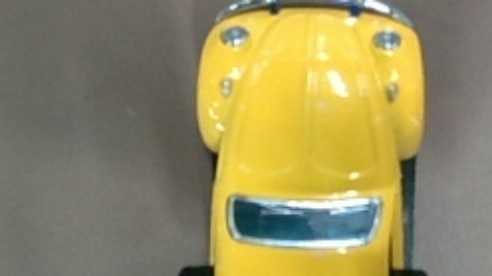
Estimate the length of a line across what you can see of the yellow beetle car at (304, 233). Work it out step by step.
Real size ≈ 3.9 cm
Edge pixels: (209, 233), (409, 233)
Apparent size = 409 - 209 = 200 px
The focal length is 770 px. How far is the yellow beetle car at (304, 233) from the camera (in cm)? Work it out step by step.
Depth = focal length * real size / apparent size = 770 * 3.9 / 200 = 15.0 cm
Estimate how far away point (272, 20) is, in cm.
14.7
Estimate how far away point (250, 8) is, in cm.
15.6
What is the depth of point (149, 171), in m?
0.175
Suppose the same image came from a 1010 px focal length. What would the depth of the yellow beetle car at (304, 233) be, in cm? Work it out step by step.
Depth = focal length * real size / apparent size = 1010 * 3.9 / 200 = 19.7 cm
